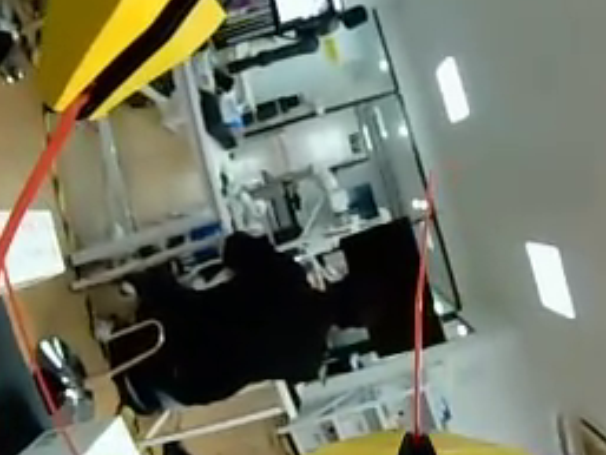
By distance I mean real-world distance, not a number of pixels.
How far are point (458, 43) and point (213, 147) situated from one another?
3.023 metres

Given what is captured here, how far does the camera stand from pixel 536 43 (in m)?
2.718

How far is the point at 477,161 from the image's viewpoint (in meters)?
4.483

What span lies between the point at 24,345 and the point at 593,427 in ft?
12.865

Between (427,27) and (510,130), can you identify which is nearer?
(510,130)

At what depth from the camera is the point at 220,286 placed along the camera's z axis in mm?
1654

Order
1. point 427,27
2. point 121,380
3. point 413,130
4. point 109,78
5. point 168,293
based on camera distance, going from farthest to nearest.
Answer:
point 413,130
point 427,27
point 168,293
point 121,380
point 109,78

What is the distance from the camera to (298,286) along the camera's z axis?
165.1 cm

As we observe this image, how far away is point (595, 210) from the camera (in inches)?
101.81

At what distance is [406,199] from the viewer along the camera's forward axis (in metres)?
5.409

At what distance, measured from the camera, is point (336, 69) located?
5555 mm

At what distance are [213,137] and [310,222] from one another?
1.259 meters

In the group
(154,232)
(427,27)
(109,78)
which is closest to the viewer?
(109,78)

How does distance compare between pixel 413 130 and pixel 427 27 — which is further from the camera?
pixel 413 130

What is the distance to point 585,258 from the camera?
9.368ft

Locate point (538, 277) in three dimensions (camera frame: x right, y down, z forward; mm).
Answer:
(1921, 421, 3748)

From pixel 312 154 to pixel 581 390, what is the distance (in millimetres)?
3706

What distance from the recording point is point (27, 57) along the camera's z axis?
6.290ft

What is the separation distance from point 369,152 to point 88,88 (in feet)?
18.019

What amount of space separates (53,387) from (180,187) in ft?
8.607

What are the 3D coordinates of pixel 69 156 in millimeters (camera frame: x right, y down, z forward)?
(-1148, -324, 2208)

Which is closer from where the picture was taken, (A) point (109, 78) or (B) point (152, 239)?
(A) point (109, 78)

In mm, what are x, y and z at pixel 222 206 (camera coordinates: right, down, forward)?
(-310, -79, 1894)
